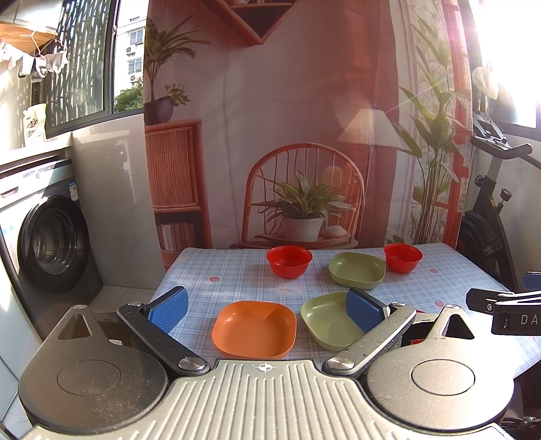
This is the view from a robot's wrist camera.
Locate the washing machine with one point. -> column 47, row 237
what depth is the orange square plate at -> ~44 centimetres
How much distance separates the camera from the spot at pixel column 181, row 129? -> ~69 centimetres
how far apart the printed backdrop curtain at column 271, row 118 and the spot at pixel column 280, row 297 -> ~49 centimetres
